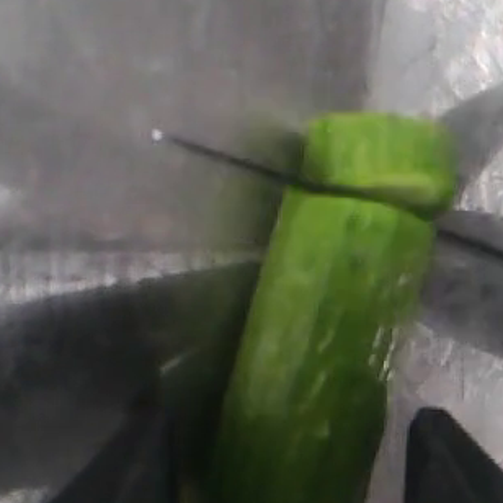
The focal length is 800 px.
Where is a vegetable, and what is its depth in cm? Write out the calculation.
Position in the image: (345, 263)
Edges: (229, 382), (382, 425)
Apparent size = √((382 - 229)² + (425 - 382)²) = 159 px
Actual size ≈ 2.1 cm
Distance = focal length × actual size / apparent size = 800 × 2.1 / 159 = 10.6 cm
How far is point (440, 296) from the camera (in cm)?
14.0
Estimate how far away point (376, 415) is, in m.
0.108
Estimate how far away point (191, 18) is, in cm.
10.8
